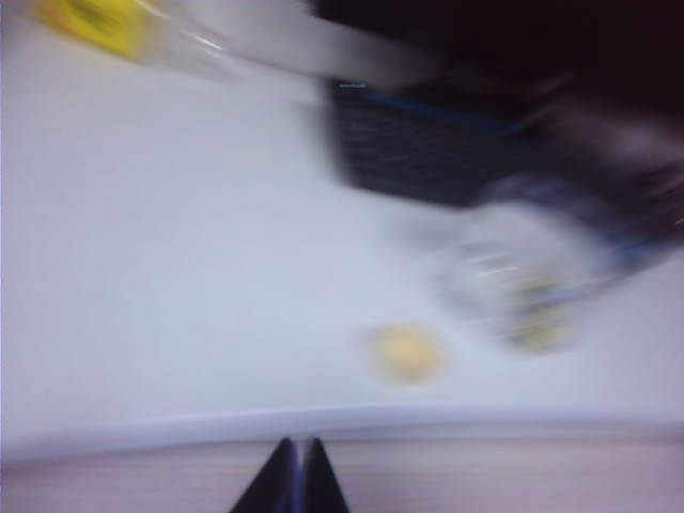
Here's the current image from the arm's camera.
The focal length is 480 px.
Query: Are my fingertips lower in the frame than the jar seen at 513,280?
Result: yes
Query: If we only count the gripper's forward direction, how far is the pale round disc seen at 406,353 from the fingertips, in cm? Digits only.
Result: 14.2
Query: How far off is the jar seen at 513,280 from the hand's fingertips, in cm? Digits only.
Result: 29.4
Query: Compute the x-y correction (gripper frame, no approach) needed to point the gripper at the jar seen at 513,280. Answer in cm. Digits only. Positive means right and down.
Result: +12.7, +10.9
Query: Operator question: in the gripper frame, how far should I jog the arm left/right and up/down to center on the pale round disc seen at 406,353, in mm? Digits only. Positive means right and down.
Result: +38, +95
